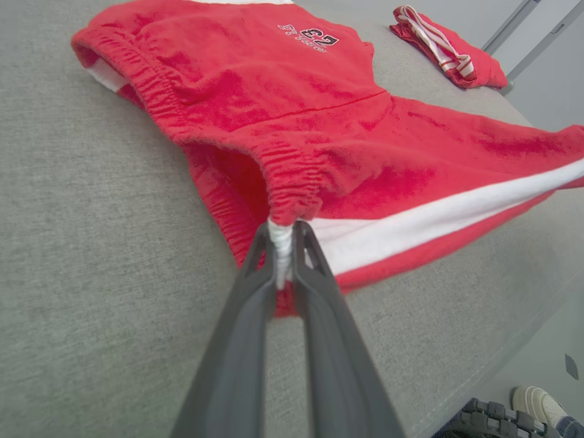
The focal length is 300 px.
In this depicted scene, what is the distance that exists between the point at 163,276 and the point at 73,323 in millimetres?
40

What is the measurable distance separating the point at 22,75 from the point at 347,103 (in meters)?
0.21

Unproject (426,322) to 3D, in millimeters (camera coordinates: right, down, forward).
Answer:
(87, 67, 195)

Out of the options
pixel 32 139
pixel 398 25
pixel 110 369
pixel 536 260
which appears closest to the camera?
pixel 110 369

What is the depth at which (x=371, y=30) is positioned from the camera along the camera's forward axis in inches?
16.36

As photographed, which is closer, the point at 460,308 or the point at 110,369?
the point at 110,369

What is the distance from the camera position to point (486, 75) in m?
0.45

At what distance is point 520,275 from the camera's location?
252 millimetres

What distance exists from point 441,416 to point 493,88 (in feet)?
1.81

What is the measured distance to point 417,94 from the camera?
1.096 ft

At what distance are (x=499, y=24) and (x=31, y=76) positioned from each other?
136.8cm

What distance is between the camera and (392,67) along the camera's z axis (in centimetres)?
35.3

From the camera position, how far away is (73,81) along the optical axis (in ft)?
0.57

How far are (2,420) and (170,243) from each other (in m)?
0.09

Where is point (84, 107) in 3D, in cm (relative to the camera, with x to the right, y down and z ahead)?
(-12.0, -6.4, 16.8)

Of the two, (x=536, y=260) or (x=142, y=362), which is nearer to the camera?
(x=142, y=362)

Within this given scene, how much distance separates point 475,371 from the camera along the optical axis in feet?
0.61

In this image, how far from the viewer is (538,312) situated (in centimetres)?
23.7

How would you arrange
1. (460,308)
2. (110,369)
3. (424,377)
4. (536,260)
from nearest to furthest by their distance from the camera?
(110,369) → (424,377) → (460,308) → (536,260)

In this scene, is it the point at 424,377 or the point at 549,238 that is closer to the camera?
the point at 424,377

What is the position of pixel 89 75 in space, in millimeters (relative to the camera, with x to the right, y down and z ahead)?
(-127, -90, 181)

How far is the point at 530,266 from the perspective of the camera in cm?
26.3
